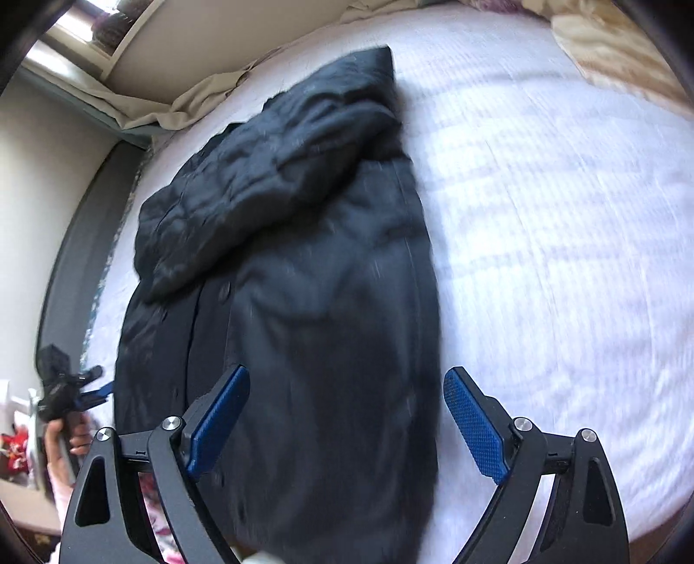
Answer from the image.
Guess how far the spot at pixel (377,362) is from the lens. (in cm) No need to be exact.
About 14 centimeters

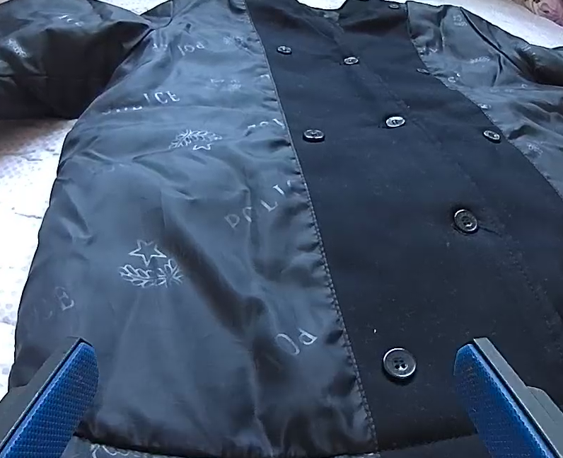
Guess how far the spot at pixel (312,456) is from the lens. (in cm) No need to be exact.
About 15 centimeters

